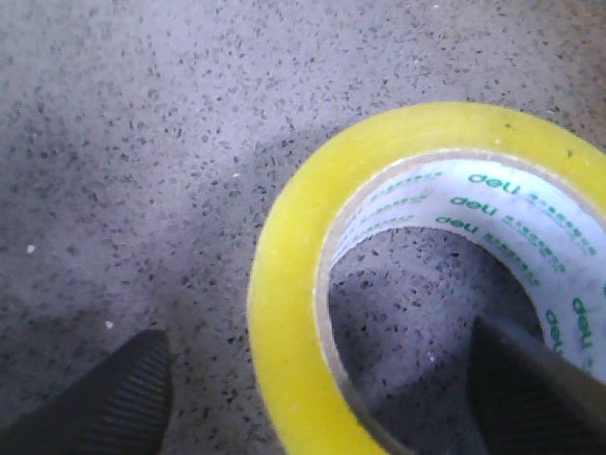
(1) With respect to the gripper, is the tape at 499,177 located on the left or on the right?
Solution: right
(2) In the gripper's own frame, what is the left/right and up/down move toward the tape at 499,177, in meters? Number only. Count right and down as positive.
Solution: (0.044, -0.038)
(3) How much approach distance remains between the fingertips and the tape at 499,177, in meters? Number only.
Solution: 0.032
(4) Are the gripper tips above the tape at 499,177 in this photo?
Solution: no
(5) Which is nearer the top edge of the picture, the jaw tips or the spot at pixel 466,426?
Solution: the jaw tips
